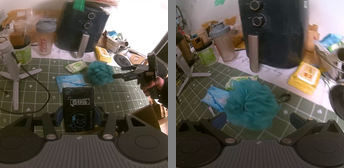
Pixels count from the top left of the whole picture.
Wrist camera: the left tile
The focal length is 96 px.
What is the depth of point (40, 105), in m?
0.329
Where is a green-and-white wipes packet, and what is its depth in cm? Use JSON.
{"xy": [76, 66], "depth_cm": 45.5}
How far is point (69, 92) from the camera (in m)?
0.134
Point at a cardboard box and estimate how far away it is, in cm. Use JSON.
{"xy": [145, 117], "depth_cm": 27.6}
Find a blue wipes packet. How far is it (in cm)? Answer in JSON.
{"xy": [70, 82], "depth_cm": 40.2}
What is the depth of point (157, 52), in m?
0.892
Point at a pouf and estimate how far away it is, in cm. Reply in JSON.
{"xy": [100, 73], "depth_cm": 38.3}
